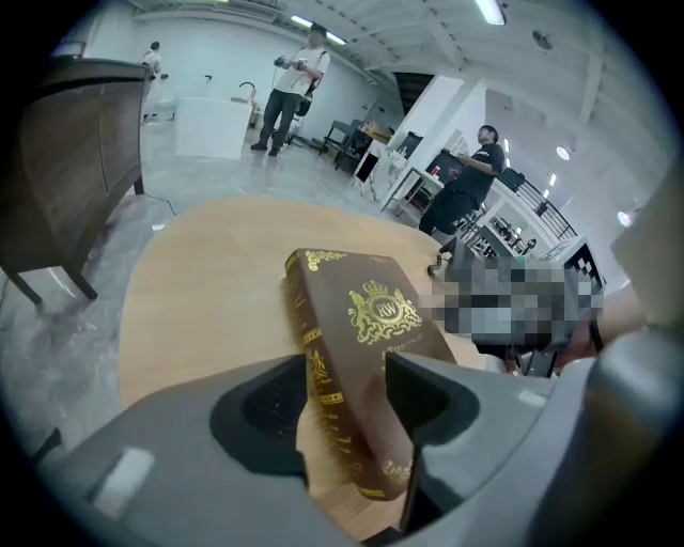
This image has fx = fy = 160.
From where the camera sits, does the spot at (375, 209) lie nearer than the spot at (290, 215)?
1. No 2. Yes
1.
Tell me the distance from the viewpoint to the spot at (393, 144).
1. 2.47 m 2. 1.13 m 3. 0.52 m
1.
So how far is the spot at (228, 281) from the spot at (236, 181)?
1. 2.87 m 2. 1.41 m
2.
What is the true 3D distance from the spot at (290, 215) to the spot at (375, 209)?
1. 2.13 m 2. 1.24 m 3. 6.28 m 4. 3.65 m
1.
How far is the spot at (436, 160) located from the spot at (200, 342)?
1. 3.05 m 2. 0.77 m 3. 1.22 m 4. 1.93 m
1.
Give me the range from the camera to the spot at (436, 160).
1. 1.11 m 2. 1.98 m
2.
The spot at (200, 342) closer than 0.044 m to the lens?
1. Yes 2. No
2.
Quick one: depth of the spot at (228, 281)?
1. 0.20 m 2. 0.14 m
2.
